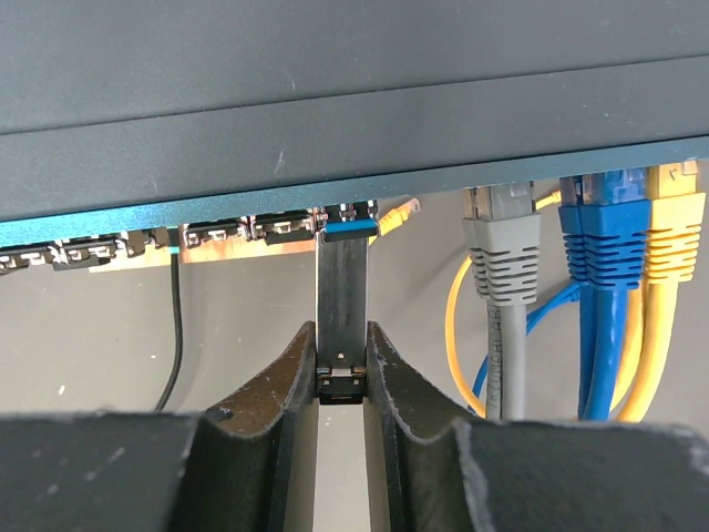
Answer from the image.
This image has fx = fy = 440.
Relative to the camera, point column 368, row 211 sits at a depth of 3.8 in.
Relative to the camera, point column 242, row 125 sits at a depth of 3.2 in.
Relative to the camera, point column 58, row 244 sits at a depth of 3.6 in.
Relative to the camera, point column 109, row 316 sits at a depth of 15.1 in.
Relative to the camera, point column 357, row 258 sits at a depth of 4.6 in.
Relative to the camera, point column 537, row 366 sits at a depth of 15.6 in.
